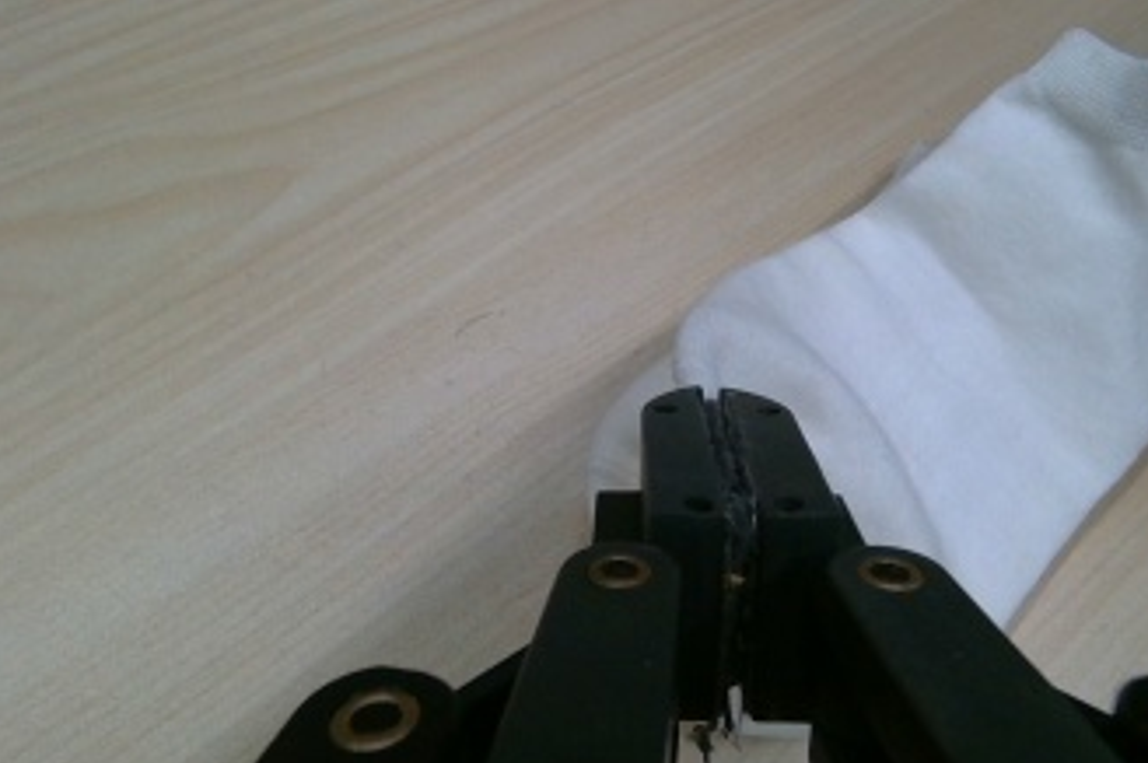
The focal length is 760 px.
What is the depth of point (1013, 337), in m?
0.173
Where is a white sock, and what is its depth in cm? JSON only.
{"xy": [985, 334], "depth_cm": 17.3}
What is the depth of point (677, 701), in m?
0.063
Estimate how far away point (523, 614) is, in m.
0.139
